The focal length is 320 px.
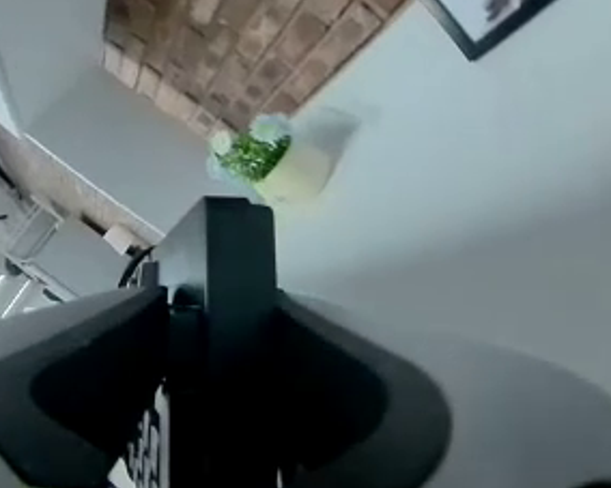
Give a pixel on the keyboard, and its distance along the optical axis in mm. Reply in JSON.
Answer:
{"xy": [235, 319], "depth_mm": 102}

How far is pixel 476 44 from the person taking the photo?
0.300 metres

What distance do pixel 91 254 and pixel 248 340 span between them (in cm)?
276.2

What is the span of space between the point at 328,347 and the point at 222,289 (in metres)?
0.035

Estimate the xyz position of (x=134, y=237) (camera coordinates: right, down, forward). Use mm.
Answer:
(-1131, 8, 2044)

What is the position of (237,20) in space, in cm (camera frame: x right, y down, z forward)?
(-10.3, -37.9, 46.2)

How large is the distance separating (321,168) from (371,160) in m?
0.089

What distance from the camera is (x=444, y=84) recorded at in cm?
35.2

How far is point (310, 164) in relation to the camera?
486 mm

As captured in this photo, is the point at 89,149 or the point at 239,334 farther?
the point at 89,149

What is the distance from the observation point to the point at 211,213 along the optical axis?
99 mm

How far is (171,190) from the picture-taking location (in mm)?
632

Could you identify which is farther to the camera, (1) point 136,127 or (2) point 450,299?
(1) point 136,127

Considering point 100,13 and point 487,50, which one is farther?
point 100,13

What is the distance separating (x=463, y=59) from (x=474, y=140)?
12.7cm

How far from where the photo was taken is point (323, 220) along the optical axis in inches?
18.25

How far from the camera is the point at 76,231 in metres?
2.275

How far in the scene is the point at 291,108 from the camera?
0.624 m
